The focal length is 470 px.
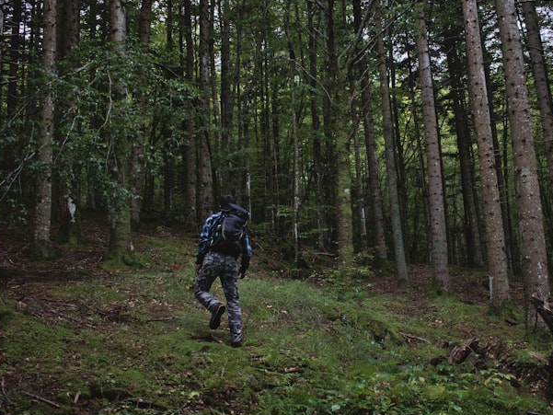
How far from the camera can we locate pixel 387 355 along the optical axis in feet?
26.2

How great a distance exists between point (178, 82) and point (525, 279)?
28.1 ft

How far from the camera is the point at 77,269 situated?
11780 mm

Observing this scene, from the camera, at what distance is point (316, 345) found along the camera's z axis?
7.85 meters

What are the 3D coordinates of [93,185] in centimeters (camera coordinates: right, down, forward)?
(-341, -43, 934)

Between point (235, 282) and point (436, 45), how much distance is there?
22644mm

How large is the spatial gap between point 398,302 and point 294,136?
7078 mm

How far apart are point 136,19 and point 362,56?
1445cm

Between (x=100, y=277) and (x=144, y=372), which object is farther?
(x=100, y=277)

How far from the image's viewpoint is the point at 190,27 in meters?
21.0

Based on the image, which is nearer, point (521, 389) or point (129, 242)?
point (521, 389)

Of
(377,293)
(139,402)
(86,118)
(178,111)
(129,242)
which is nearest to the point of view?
(139,402)

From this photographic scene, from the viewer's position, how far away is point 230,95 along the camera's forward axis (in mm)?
27738

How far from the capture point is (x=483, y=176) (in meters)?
10.9

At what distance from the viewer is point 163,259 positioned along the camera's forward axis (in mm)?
14598

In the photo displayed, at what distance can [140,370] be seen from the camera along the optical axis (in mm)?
5942

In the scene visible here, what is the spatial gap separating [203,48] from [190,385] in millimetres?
16044

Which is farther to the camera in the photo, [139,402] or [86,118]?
[86,118]

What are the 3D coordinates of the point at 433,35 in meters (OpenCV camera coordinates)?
(8.26, -9.03, 23.47)

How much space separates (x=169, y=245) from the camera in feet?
55.9

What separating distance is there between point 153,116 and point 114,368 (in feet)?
34.4

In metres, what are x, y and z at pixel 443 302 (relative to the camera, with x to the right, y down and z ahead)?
(5.16, 2.93, 13.91)

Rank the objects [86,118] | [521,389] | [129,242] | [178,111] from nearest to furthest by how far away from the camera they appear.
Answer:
[521,389], [86,118], [178,111], [129,242]
